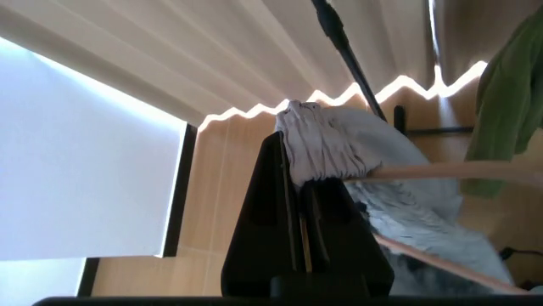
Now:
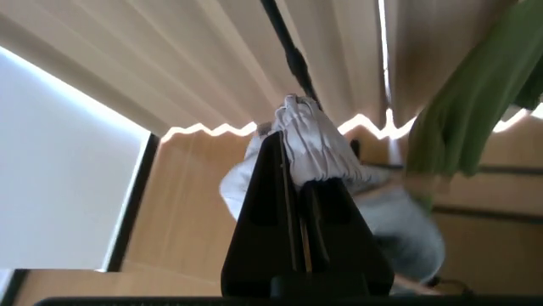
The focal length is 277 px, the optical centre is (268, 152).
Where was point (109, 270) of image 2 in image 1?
[166, 255]
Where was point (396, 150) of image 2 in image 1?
[448, 109]
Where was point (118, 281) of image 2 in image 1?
[175, 266]
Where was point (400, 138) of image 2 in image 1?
[451, 96]
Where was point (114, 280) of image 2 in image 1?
[172, 265]
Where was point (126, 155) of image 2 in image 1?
[168, 147]
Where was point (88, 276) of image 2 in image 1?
[149, 262]
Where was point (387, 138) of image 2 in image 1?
[436, 98]
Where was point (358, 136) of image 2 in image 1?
[403, 98]
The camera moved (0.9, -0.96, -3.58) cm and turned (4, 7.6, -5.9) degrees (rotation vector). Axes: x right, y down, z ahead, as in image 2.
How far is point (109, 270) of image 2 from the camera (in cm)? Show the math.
Match in image 1: (166, 255)
Lens distortion: small
Corrected for the turn = (166, 255) rotated by (-4, -7.6, 5.9) degrees = (106, 271)
Shift in x = 106 - 109 = -3 px, too small to triangulate
Estimated depth ≈ 161.4 cm
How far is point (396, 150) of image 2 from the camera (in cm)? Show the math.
Match in image 1: (448, 109)
Lens distortion: small
Corrected for the turn = (448, 109) rotated by (-4, -7.6, 5.9) degrees = (401, 146)
Shift in x = 401 - 396 = 5 px, too small to triangulate
Estimated depth ≈ 115.0 cm
